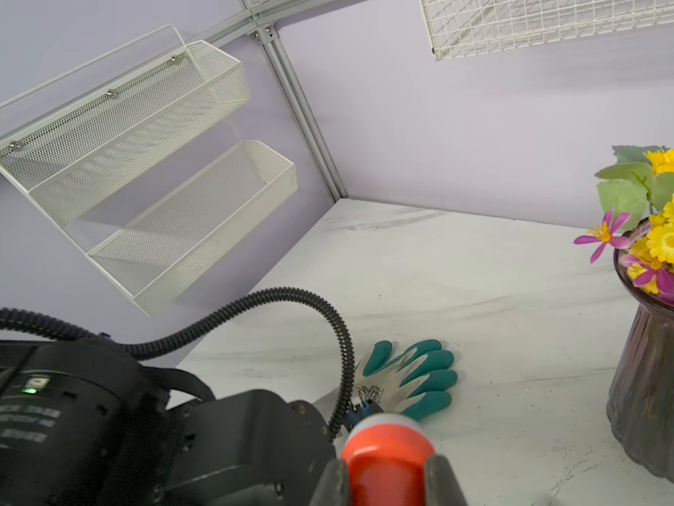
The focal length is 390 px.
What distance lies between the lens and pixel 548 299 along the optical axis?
0.490m

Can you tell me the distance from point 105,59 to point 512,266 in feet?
2.243

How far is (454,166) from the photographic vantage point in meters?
0.679

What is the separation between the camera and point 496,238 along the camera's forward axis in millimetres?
615

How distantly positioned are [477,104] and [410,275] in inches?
10.79

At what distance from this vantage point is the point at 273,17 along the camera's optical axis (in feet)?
2.397

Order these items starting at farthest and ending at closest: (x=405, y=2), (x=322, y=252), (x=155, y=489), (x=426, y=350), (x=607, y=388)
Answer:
1. (x=322, y=252)
2. (x=405, y=2)
3. (x=426, y=350)
4. (x=607, y=388)
5. (x=155, y=489)

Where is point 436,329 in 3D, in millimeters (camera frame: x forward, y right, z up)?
(540, 146, -103)

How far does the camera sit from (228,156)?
2.513 feet

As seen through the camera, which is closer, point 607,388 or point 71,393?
point 71,393

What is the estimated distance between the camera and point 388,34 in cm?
61.0

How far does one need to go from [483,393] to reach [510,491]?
104mm

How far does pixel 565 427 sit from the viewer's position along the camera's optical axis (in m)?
0.374

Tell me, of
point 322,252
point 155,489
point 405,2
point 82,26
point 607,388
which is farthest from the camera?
point 322,252

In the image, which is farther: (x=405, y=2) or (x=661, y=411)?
(x=405, y=2)

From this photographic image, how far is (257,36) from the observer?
78.3 cm

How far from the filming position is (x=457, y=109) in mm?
605

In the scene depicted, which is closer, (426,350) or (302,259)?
(426,350)

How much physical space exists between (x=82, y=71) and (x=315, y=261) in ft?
1.493

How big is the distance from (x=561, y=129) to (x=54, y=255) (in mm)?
775

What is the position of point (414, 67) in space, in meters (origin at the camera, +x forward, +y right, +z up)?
(0.615, 0.128, 0.278)

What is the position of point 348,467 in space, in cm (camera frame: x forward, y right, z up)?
(8.8, 0.3, -4.6)

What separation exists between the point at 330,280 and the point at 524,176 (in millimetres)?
379
